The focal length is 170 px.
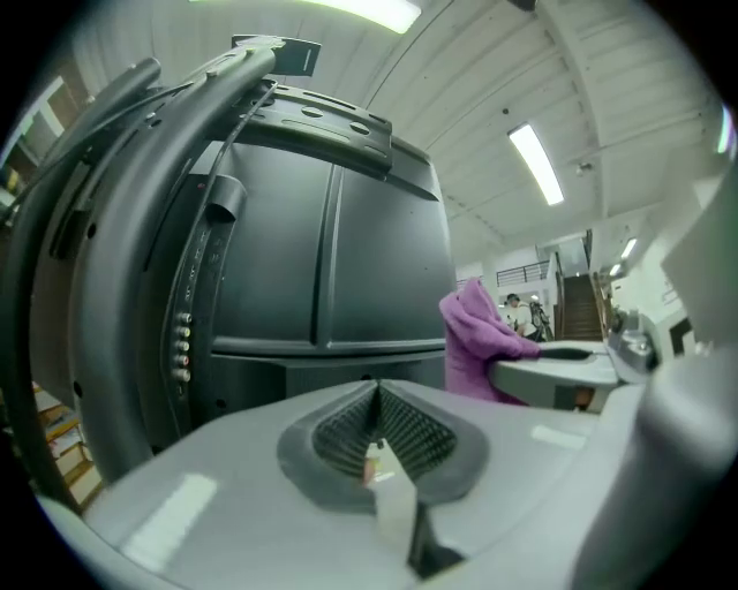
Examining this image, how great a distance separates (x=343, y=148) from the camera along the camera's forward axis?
0.541 ft

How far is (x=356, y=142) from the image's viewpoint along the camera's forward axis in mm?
172

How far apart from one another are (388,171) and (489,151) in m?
2.106

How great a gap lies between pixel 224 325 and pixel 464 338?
0.781 ft

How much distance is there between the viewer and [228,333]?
155mm

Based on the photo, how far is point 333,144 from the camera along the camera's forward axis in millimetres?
160

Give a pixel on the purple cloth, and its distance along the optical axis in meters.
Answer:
[473, 340], 0.127 meters

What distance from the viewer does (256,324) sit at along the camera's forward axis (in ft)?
0.558

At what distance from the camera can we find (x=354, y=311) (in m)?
0.224

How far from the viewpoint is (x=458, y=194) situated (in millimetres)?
2025

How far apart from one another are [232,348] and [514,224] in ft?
12.144

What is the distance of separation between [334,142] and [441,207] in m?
0.296

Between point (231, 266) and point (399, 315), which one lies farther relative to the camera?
point (399, 315)

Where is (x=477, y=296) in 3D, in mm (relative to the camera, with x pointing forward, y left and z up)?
(141, -95, -2)

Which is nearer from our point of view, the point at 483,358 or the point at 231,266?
the point at 483,358

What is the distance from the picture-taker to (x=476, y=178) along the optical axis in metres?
1.690

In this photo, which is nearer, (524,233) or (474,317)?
(474,317)

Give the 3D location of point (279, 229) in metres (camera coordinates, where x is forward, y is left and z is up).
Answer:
(0.201, 0.118, 0.083)
